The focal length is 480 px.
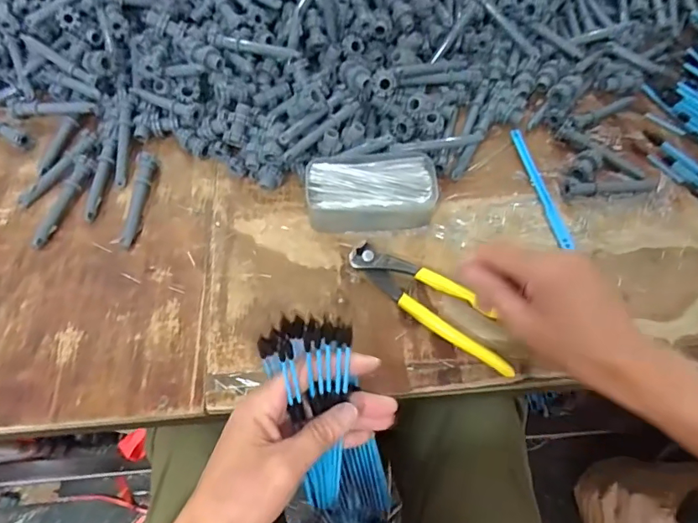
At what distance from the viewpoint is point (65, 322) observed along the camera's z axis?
40.4 centimetres

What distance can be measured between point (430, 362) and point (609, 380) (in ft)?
0.434

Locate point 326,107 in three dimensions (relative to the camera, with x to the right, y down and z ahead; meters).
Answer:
(-0.022, -0.152, 0.472)

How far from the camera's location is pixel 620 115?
53.5 cm

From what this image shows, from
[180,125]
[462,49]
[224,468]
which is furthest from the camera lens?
[462,49]

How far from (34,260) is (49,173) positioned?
0.093 meters

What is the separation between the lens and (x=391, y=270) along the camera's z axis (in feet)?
1.381

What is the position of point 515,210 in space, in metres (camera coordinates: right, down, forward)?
(0.163, -0.050, 0.467)

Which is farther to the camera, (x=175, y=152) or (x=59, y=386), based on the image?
(x=175, y=152)

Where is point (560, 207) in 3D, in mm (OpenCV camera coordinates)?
(210, -54, 473)

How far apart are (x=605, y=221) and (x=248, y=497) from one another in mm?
402

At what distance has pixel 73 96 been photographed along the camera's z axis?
1.656 feet

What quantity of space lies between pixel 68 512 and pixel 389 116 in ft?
3.698

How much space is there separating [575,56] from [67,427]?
0.617 m

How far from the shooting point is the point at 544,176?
0.492 m

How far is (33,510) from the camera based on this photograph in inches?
40.92

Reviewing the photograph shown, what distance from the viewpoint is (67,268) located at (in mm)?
426

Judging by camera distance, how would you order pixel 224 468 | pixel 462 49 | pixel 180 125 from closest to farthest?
pixel 224 468 < pixel 180 125 < pixel 462 49

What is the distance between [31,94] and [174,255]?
263 millimetres

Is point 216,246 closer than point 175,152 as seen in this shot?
Yes

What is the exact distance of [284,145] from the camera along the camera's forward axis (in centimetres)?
44.8

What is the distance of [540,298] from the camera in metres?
0.317

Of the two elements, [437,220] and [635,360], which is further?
[437,220]
